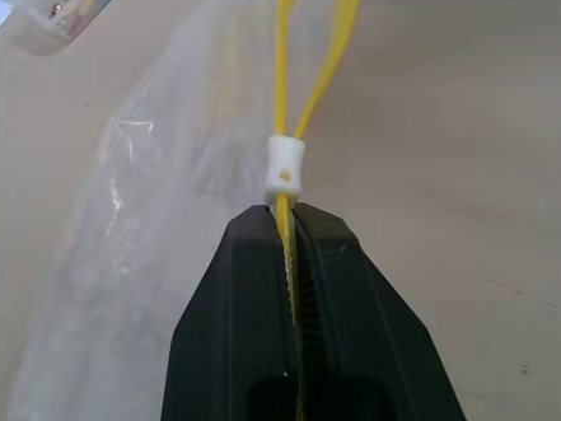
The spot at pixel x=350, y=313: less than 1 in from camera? no
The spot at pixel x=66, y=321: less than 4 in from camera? no
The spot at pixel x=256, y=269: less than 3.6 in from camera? yes
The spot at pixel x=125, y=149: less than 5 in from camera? no
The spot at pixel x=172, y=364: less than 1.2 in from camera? no
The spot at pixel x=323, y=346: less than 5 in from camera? yes
